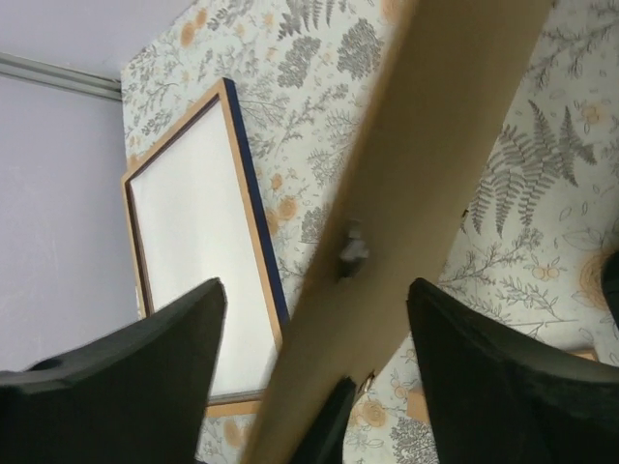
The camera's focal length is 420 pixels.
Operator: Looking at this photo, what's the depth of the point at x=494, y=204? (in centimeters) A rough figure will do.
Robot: It's about 35 centimeters away.
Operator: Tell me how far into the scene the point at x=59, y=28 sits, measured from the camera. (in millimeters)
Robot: The camera is 670 millimeters from the point at x=59, y=28.
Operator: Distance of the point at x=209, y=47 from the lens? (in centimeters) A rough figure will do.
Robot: 62 centimeters or so.
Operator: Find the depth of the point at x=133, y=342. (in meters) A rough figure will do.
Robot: Around 0.09 meters.
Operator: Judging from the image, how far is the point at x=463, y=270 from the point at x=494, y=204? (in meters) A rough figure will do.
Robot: Roughly 0.06 meters in a straight line.
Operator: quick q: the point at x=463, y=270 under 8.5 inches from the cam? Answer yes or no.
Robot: No
